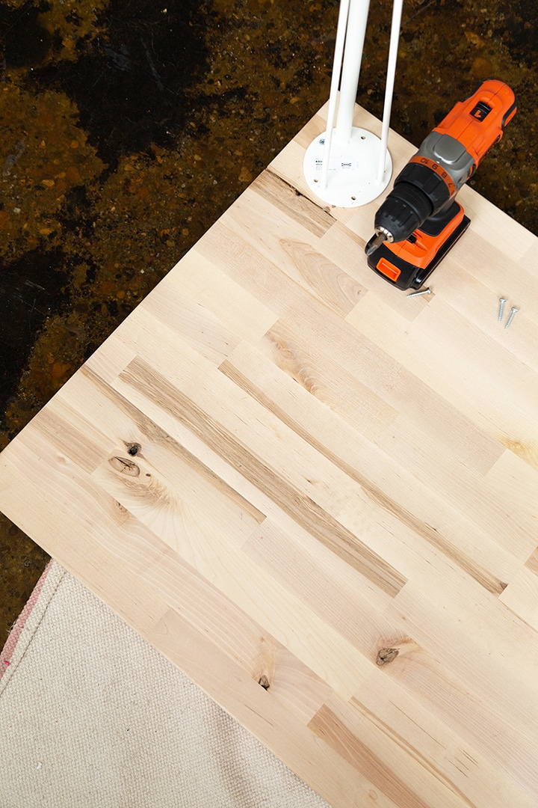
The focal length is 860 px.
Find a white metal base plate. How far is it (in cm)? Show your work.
Position in the image: (347, 169)
Edges: (304, 173), (391, 164)
Apparent size = √((391 - 304)² + (173 - 164)²) = 87 px
Real size ≈ 9.0 cm
Distance = focal length × real size / apparent size = 860 × 9.0 / 87 = 89.0 cm
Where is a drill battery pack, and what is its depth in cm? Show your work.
Position in the image: (419, 249)
Edges: (382, 277), (465, 215)
Apparent size = √((465 - 382)² + (277 - 215)²) = 104 px
Real size ≈ 10.0 cm
Distance = focal length × real size / apparent size = 860 × 10.0 / 104 = 82.7 cm
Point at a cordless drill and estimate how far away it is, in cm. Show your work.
Position in the image: (437, 188)
Edges: (385, 279), (497, 80)
Apparent size = √((497 - 385)² + (279 - 80)²) = 228 px
Real size ≈ 21.1 cm
Distance = focal length × real size / apparent size = 860 × 21.1 / 228 = 79.6 cm
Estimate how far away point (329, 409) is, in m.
0.843
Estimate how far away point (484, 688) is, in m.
0.807
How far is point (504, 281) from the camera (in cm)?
85.9
